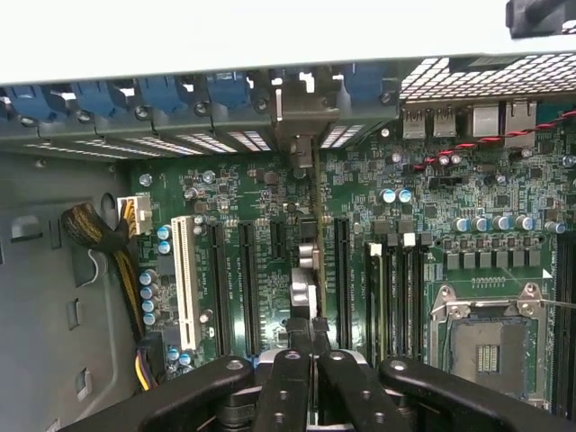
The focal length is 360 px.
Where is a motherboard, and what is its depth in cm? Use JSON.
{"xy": [435, 265], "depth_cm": 23.2}
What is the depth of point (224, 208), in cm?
23.3
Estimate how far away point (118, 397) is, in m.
0.218
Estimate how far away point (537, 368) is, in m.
0.237
